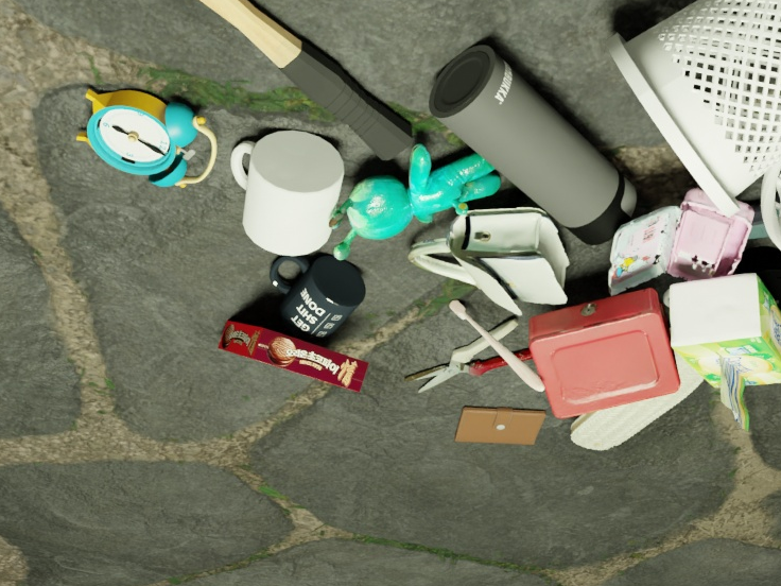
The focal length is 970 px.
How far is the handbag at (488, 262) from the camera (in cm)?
108.2
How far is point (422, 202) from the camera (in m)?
0.974
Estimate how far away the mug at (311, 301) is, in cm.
112.5
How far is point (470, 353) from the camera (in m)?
1.274
